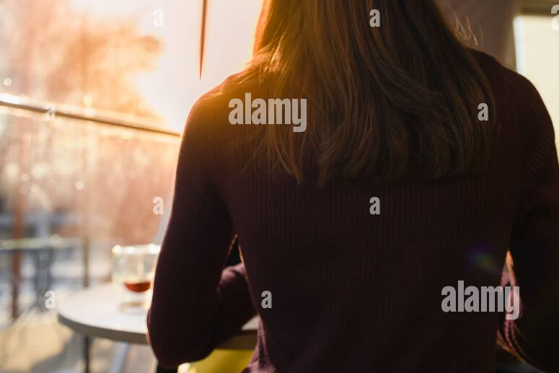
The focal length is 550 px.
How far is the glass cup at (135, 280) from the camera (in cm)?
128.1
